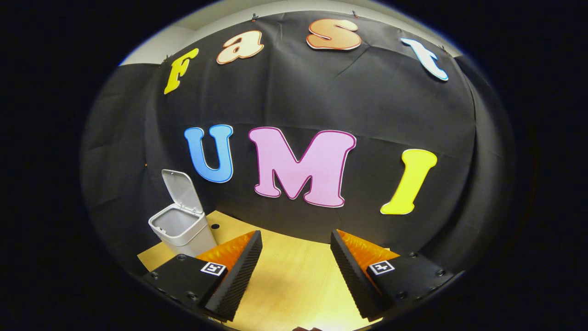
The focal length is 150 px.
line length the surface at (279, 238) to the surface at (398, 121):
82 cm.
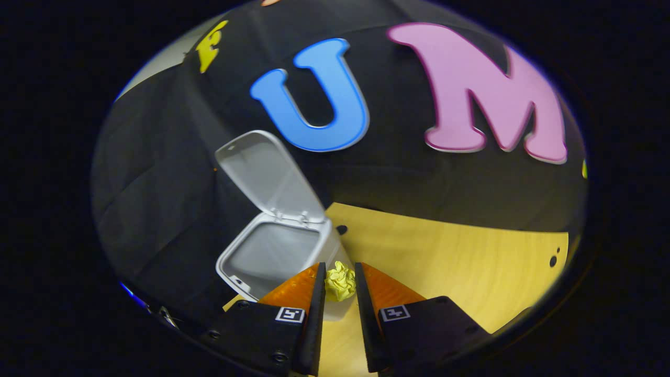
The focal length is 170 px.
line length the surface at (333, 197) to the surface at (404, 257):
32 cm.
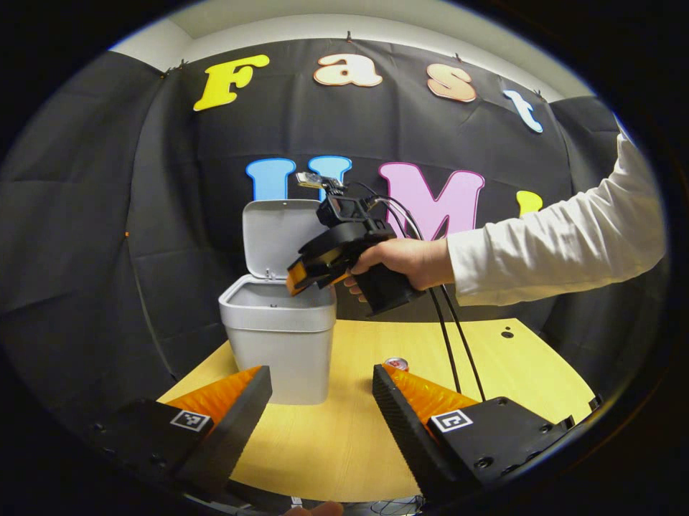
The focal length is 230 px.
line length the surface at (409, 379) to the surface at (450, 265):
16 cm.
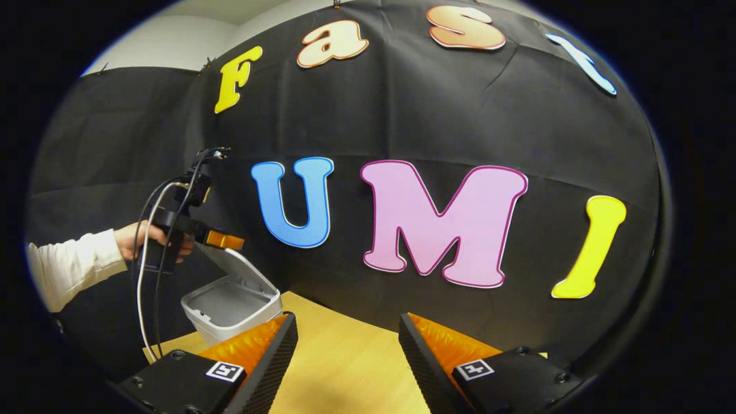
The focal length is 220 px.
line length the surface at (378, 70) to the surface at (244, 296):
77 cm.
